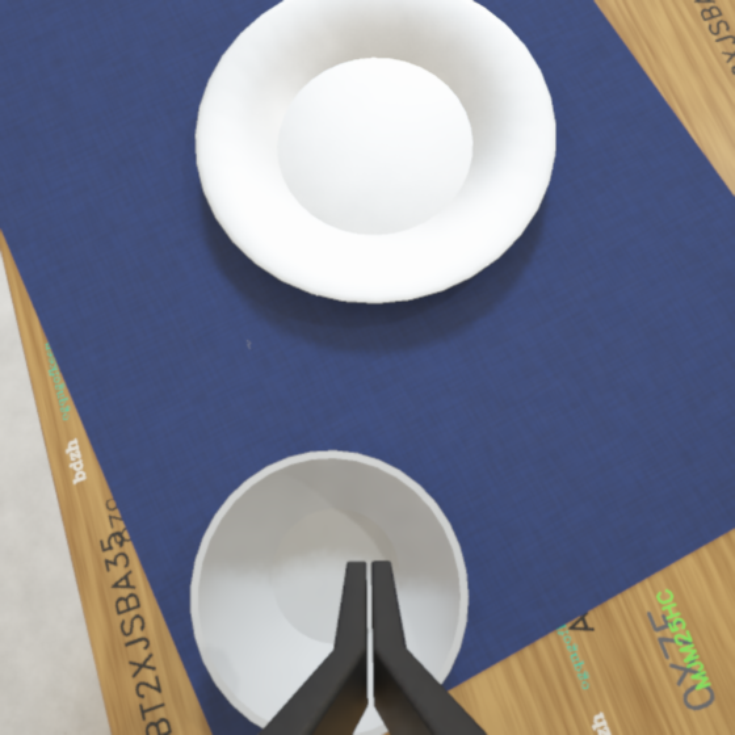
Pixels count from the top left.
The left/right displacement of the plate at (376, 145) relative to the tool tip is 0.2 in to the right.
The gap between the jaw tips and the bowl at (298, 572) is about 4.4 in.
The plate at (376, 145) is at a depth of 11.1 in.
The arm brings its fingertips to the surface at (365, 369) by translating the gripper 0.0 in to the left, 0.9 in up and 5.3 in forward.
